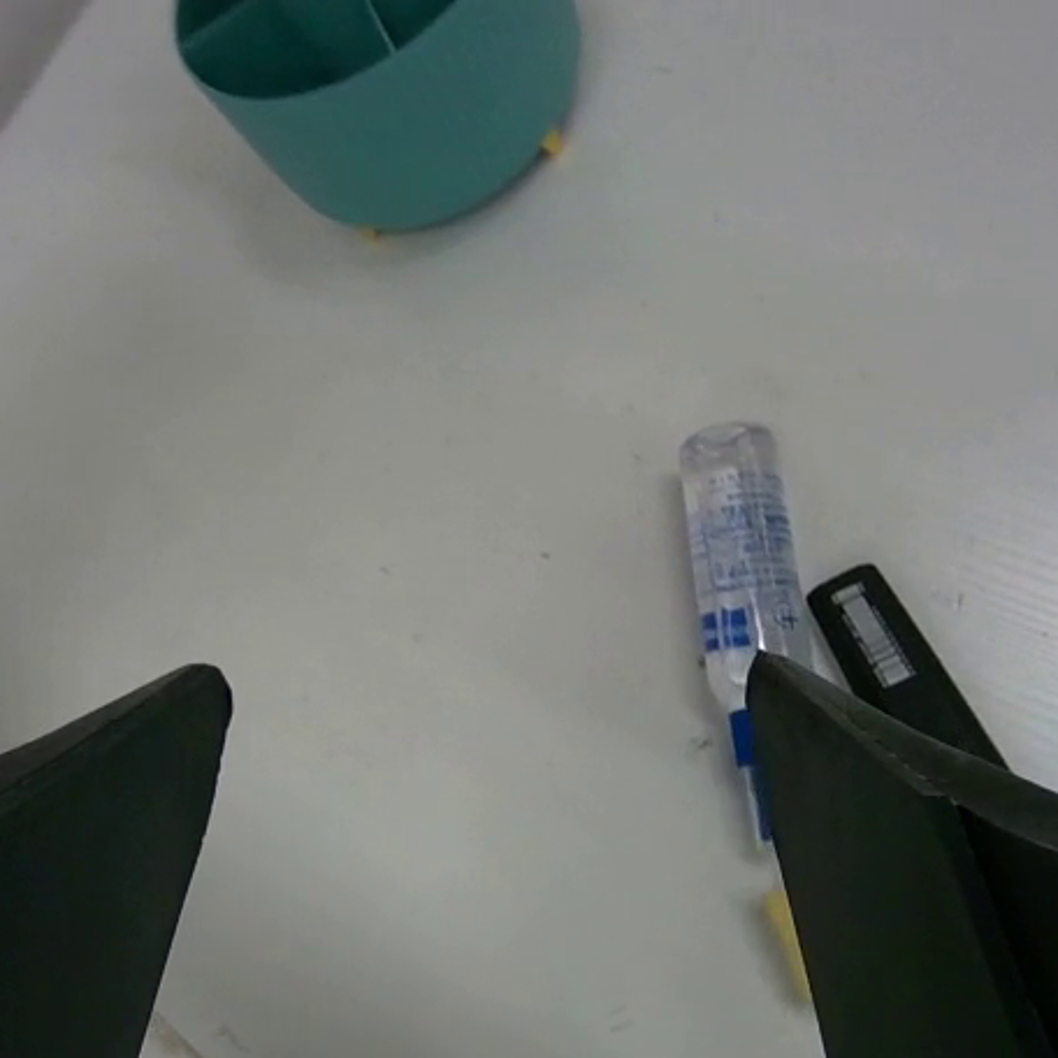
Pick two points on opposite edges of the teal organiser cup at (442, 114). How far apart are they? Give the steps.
Physical size ≈ 13.3 cm
Endpoints: (223, 114), (564, 114)
Apparent size = 564 - 223 = 341 px
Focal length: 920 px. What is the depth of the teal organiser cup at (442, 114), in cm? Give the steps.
Depth = focal length · physical size / apparent size = 920 · 13.3 / 341 = 35.9 cm
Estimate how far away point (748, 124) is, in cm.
36.1
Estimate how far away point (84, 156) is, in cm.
51.3
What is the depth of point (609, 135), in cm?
38.4
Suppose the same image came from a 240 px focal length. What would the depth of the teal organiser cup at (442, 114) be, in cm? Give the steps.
Depth = focal length · physical size / apparent size = 240 · 13.3 / 341 = 9.4 cm
